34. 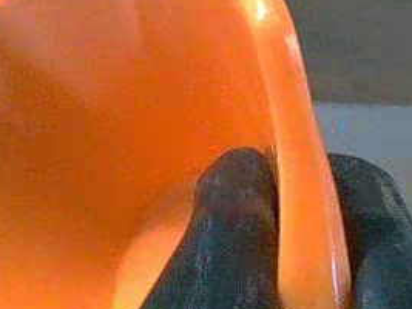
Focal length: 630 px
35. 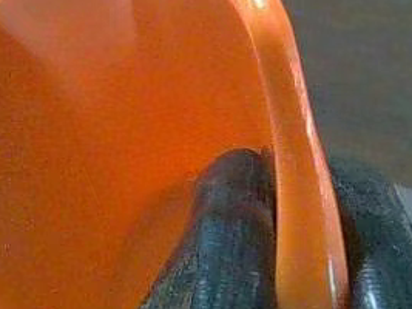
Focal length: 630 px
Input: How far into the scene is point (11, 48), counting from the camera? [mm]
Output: 172
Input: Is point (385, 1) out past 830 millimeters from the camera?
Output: no
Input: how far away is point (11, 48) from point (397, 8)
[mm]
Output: 253
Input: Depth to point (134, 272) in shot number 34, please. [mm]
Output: 172
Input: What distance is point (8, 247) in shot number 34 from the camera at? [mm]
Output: 183
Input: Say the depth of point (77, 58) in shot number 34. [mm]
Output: 153
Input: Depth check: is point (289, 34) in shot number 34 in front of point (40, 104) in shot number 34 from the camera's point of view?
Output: yes
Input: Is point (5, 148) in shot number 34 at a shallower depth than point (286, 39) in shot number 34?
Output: no
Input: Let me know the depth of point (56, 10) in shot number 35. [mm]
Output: 156
